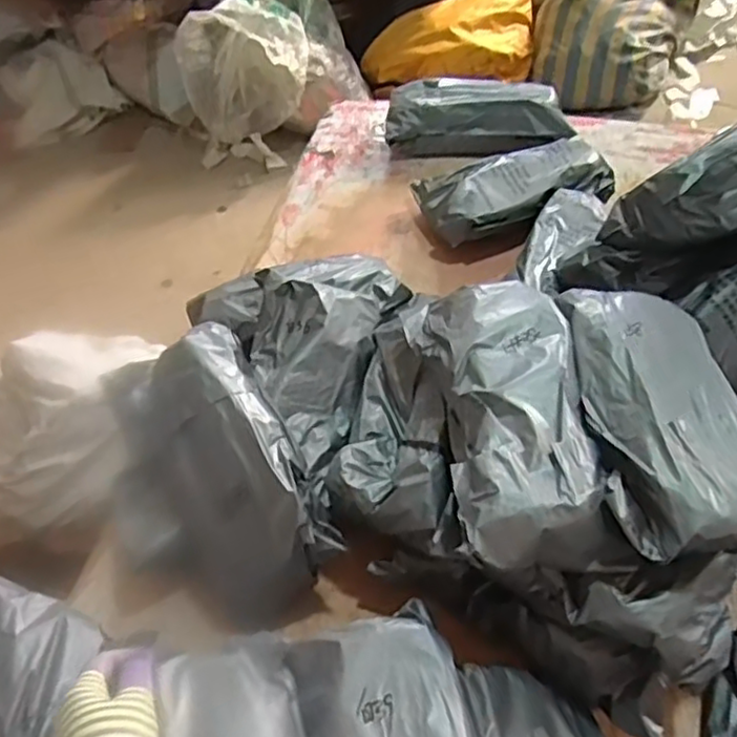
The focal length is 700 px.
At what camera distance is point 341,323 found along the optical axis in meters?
0.76

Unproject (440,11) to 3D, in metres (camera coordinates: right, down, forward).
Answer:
(0.258, -1.282, 2.509)

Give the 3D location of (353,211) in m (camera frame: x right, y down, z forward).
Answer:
(-0.023, -0.239, 1.066)

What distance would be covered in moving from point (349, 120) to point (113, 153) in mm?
1637

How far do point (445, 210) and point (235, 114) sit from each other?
70.31 inches

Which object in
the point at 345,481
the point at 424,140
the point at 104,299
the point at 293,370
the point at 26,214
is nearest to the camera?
the point at 345,481

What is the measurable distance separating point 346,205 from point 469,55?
1783mm

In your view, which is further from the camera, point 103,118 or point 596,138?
point 103,118

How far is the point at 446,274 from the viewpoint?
0.97 m

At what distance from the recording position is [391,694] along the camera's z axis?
487 millimetres

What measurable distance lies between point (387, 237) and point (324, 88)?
161.0cm

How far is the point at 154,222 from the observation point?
2384mm

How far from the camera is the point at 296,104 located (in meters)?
2.41

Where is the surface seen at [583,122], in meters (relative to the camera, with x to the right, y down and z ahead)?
(0.352, -0.404, 1.149)

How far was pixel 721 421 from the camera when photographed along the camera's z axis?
0.54 meters

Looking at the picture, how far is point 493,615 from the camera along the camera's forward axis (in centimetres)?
64.0

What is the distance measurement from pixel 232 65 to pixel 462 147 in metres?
1.53

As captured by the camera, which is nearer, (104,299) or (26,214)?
(104,299)

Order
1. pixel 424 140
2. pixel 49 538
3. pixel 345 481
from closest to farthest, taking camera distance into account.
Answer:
pixel 345 481, pixel 424 140, pixel 49 538

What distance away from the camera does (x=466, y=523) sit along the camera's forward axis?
503 mm

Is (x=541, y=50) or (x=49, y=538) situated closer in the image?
(x=49, y=538)

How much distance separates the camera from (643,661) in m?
0.55

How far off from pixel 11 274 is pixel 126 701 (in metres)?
2.00
